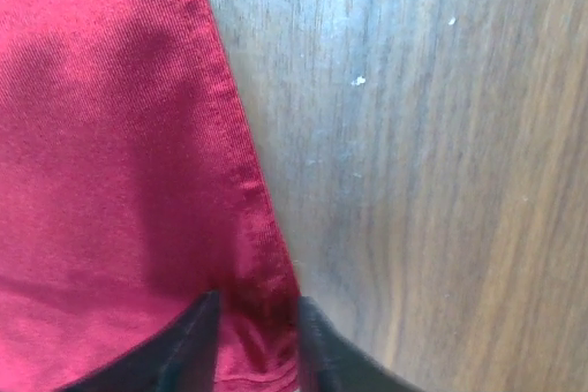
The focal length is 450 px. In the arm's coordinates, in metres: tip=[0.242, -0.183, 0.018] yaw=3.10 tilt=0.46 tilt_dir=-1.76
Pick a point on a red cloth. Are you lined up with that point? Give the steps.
Red cloth: at (85, 191)
Spot straight below the gripper: (256, 302)
Offset right in the picture ≈ -0.050 m
Offset up in the picture ≈ 0.040 m
Picture right, in the arm's axes = (cos(yaw), sin(yaw)) = (cos(3.10), sin(3.10)) = (-0.999, 0.042)
Picture up, in the arm's axes = (-sin(yaw), cos(yaw)) = (-0.042, -0.999)
Move = offset right × picture right + offset up × picture up = -0.050 × (-0.999, 0.042) + 0.040 × (-0.042, -0.999) = (0.048, -0.042) m
Target = tip + move = (0.242, -0.183) + (0.048, -0.042) = (0.290, -0.225) m
Length of the move = √(0.048² + (-0.042)²) = 0.064 m
Lined up (within 0.02 m)? 0.064 ≥ 0.02, so no
